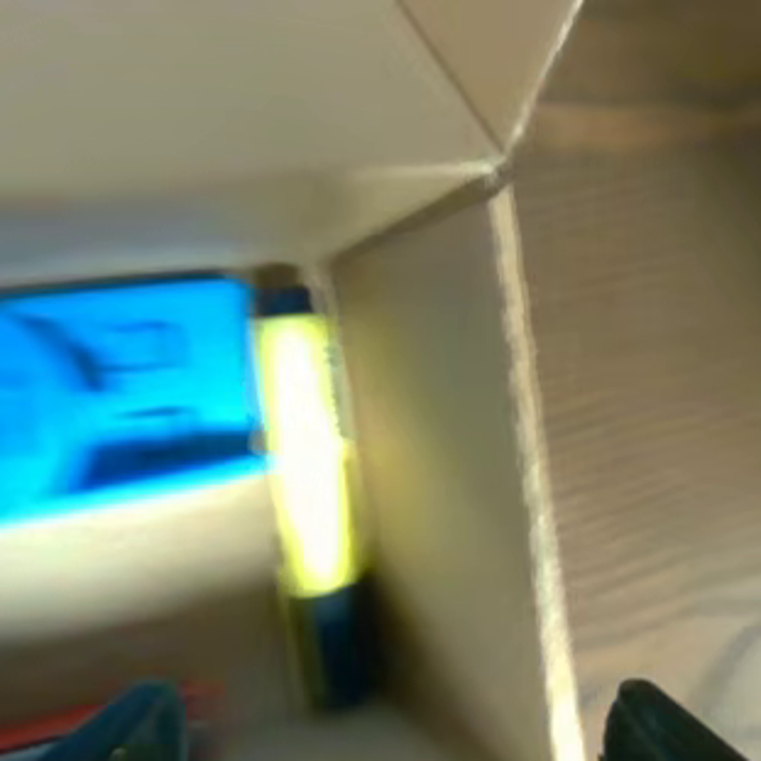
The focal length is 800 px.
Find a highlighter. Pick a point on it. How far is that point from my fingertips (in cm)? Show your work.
Where the fingertips would meet: at (380, 723), depth: about 9.5 cm
Highlighter: at (309, 444), depth: about 21.4 cm
Forward = object depth - fingertip depth = 21.4 - 9.5 = 11.9 cm
Right of the fingertips: about -2.0 cm
Down from the fingertips: about -3.3 cm
Straight-line distance = sqrt(forward^2 + right^2 + down^2) = sqrt(11.9^2 + (-2.0)^2 + (-3.3)^2) = 12.5 cm
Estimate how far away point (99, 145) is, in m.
0.12
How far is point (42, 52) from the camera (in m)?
0.13
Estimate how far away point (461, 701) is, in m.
0.20
